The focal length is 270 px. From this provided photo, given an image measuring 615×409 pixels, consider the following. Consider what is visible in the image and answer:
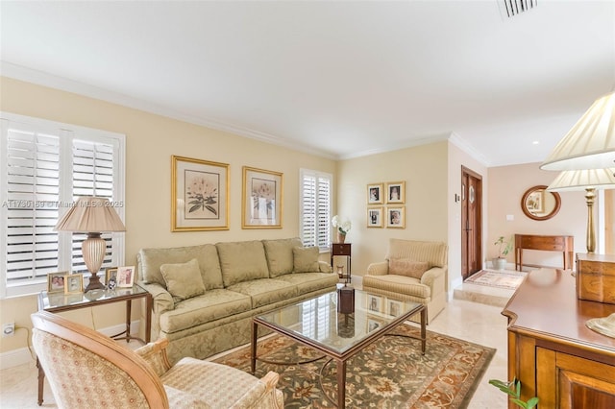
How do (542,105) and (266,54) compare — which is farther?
(542,105)

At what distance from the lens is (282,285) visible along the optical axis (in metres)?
3.19

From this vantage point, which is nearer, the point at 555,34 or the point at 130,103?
the point at 555,34

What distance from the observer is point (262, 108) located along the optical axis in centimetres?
313

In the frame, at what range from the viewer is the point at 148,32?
1.85 meters

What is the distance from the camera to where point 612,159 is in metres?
1.11

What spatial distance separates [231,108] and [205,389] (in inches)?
109

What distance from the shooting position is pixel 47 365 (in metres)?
0.94

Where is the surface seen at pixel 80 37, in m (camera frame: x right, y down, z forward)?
(-1.61, -1.18, 1.92)

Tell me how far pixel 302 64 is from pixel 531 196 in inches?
253

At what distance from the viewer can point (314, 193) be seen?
5.03 m

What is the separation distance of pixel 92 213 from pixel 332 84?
2393 millimetres

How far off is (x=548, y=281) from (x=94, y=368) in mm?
2287

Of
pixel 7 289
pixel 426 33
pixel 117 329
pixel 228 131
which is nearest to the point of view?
pixel 426 33

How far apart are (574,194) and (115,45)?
7.80 m

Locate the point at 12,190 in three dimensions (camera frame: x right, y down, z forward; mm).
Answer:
(-2497, -118, 2283)

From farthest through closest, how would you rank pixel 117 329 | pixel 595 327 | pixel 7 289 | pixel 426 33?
pixel 117 329, pixel 7 289, pixel 426 33, pixel 595 327

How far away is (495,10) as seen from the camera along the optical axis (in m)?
1.62

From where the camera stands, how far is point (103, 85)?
263 centimetres

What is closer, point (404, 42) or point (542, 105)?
point (404, 42)

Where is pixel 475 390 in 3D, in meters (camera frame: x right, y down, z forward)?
(1.26, 1.40, 2.03)

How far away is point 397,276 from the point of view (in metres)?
3.72

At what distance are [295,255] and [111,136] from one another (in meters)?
2.64
